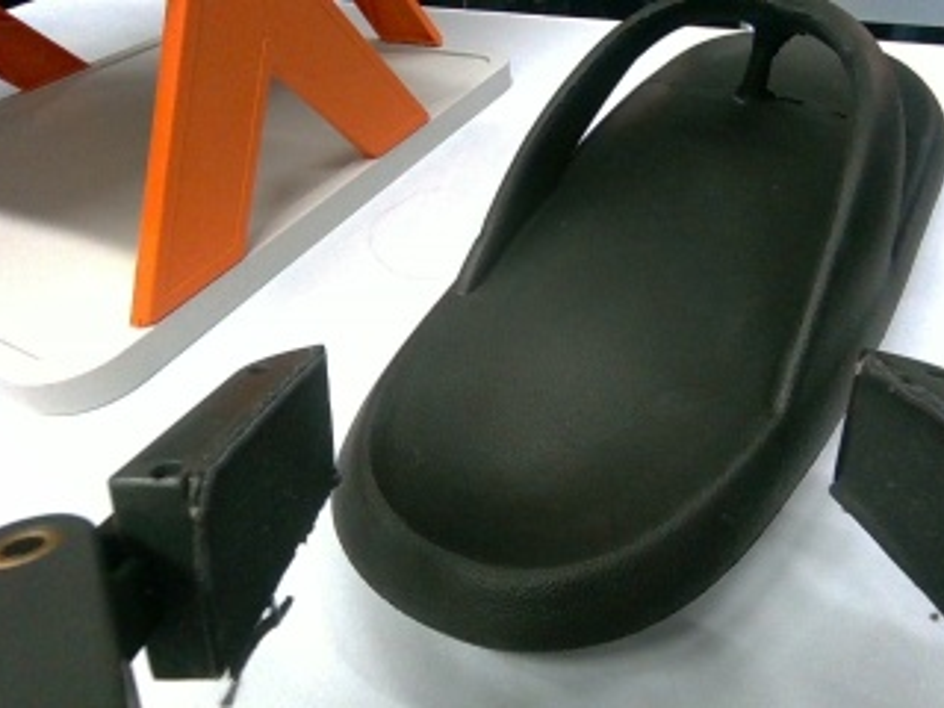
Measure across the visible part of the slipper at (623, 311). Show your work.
Real size ≈ 9.5 cm
Edge pixels: (486, 227), (828, 437)
Size in pixels = √((828 − 486)² + (437 − 227)²) = 401 px
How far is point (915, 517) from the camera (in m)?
0.081
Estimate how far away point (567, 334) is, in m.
0.150
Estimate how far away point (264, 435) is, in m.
0.076
